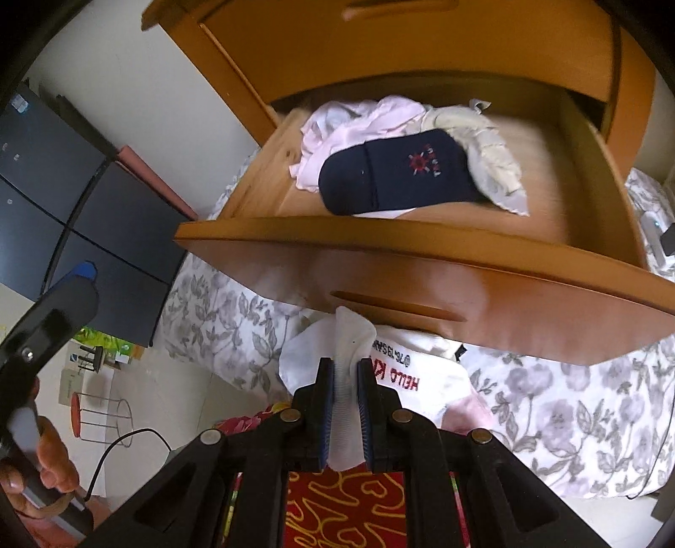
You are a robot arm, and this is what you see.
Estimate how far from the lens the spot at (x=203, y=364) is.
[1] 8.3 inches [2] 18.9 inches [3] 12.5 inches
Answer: [2]
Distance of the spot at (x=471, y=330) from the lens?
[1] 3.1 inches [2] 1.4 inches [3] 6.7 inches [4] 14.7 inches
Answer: [3]
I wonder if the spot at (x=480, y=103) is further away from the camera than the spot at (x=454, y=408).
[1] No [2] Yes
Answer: [1]
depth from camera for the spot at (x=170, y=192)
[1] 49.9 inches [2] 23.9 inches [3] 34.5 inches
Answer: [1]
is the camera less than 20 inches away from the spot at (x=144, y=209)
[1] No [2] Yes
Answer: [1]
